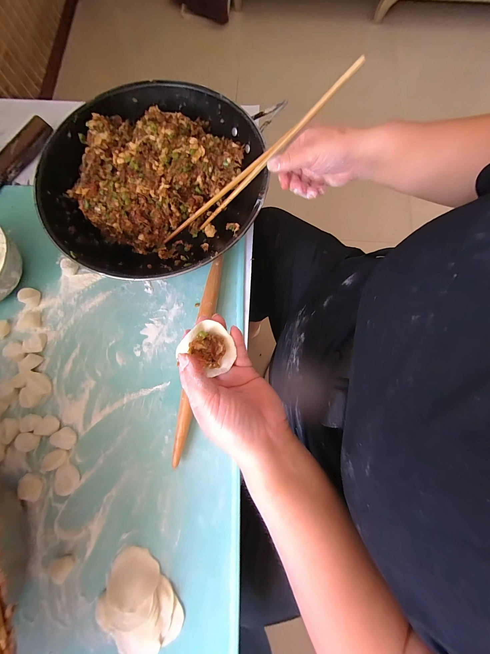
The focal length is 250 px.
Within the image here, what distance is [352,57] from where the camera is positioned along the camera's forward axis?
4.698ft

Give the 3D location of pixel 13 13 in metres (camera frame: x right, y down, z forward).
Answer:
(-1.002, -1.355, 1.060)

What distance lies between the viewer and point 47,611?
0.305 metres

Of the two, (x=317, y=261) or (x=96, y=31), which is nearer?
(x=317, y=261)

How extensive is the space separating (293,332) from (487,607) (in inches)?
10.44

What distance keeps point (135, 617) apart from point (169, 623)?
0.043 metres

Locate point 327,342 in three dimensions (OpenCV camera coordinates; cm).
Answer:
(9.8, 1.8, 29.2)

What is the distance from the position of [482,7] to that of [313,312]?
217.3 cm

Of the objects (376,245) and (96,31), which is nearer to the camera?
(376,245)

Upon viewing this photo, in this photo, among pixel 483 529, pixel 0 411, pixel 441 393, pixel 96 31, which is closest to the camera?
pixel 483 529

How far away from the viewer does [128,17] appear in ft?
4.297

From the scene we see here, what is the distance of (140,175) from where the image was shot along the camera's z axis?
0.349 m

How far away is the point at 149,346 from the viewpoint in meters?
0.374

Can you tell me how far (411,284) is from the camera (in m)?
0.177

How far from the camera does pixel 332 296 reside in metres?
0.339

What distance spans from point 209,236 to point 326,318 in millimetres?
233

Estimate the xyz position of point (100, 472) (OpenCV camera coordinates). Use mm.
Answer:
(-199, 200, 337)

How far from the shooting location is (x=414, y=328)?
166 millimetres

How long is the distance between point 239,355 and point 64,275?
13.48 inches

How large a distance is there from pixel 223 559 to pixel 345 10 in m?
2.282

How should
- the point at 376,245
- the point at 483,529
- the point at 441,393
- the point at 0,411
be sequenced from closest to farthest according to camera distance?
1. the point at 483,529
2. the point at 441,393
3. the point at 0,411
4. the point at 376,245

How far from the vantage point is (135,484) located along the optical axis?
332 mm

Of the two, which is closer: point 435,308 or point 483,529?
point 483,529
